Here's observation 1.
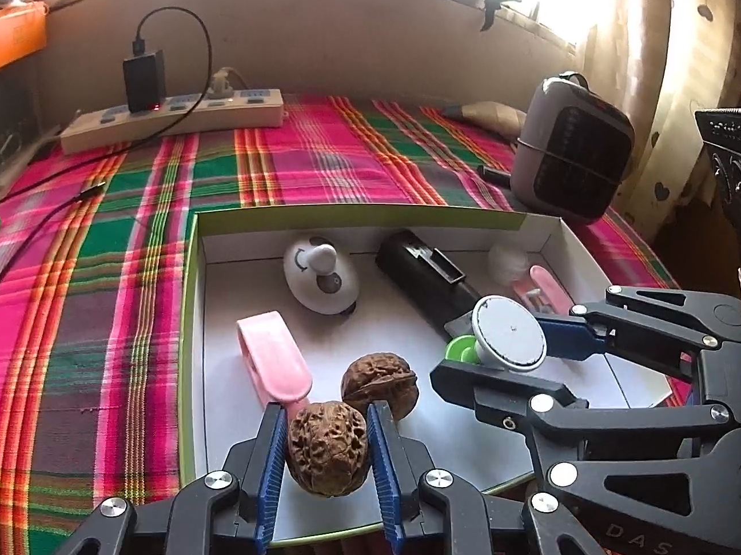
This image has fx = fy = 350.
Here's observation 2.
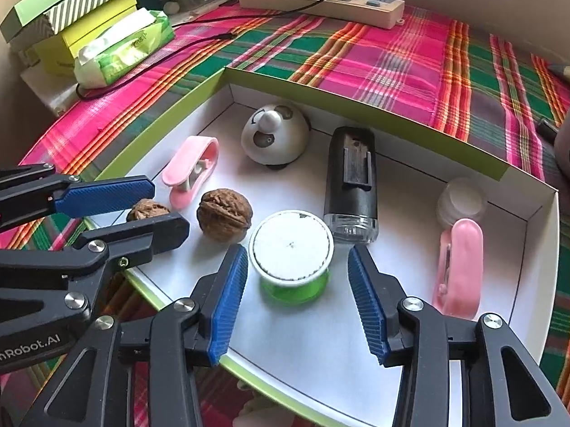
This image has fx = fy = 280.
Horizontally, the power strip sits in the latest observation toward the right.
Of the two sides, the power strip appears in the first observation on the left.
